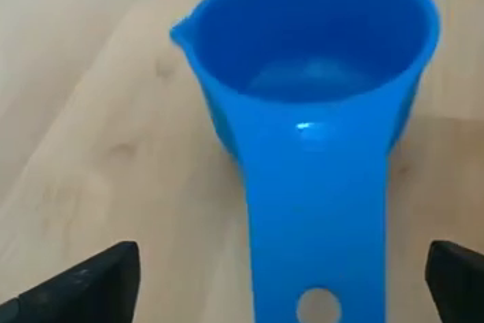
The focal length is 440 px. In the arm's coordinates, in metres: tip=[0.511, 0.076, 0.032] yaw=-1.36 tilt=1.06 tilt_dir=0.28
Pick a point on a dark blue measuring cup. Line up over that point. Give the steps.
Dark blue measuring cup: at (306, 39)
Going straight down, the gripper lands at: (282, 269)
Error right in the image ≈ 0.016 m
Error up in the image ≈ 0.106 m
Image right, in the arm's axes = (cos(yaw), sin(yaw)) = (cos(-1.36), sin(-1.36)) = (0.209, -0.978)
Image up, in the arm's axes = (-sin(yaw), cos(yaw)) = (0.978, 0.209)
Move = error right × image right + error up × image up = 0.016 × (0.209, -0.978) + 0.106 × (0.978, 0.209) = (0.107, 0.007) m
Target = tip + move = (0.511, 0.076) + (0.107, 0.007) = (0.618, 0.083) m
Length of the move = √(0.107² + 0.007²) = 0.107 m
Lined up before moving (within 0.02 m)? 0.107 ≥ 0.02, so no
